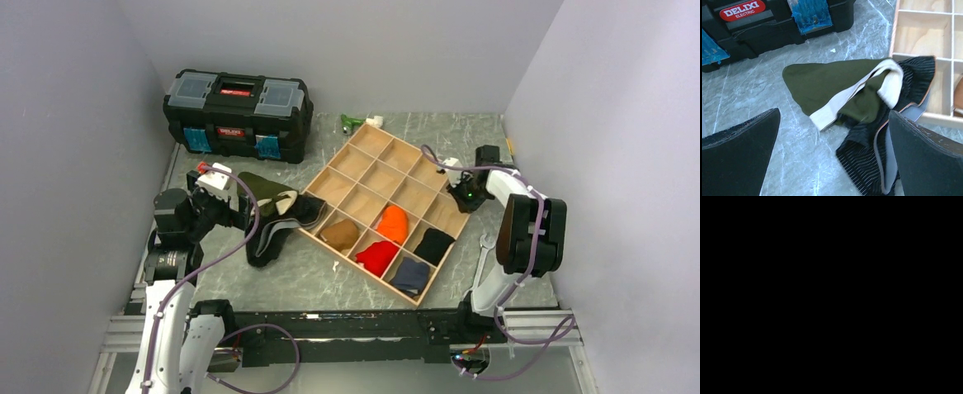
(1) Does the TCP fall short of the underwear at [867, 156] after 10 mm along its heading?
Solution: Yes
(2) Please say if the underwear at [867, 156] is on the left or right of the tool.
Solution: Right
